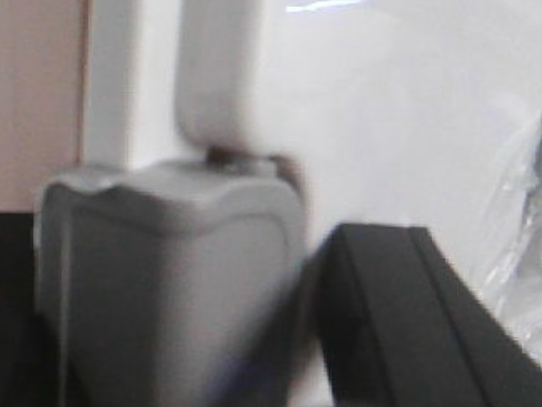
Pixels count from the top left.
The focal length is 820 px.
I want to know how far the surface at (492, 110) is from the camera.
[a] 5.8in
[b] 9.0in
[c] 3.8in
[d] 2.4in
Answer: a
I want to know how far the surface at (394, 337) is from the camera.
[a] 2.5in
[b] 1.7in
[c] 3.6in
[d] 1.1in
Answer: c
I want to know how far the surface at (504, 377) is from the camera.
[a] 3.3in
[b] 7.7in
[c] 5.0in
[d] 11.7in
Answer: a
I want to know how far the surface at (177, 55) is from the camera.
[a] 12.2in
[b] 3.7in
[c] 22.2in
[d] 6.7in
Answer: b
I want to know how far the surface at (361, 67) is from the camera.
[a] 4.4in
[b] 6.8in
Answer: a
I want to know how far the surface at (32, 100) is from the camera.
[a] 3.9in
[b] 11.7in
[c] 6.8in
Answer: a
How far off is the surface at (374, 115) from the surface at (492, 110)?
[a] 1.5in
[b] 2.6in
Answer: a
Depth to the surface at (374, 115), please.
[a] 4.7in
[b] 10.5in
[c] 7.0in
[d] 15.9in
Answer: a
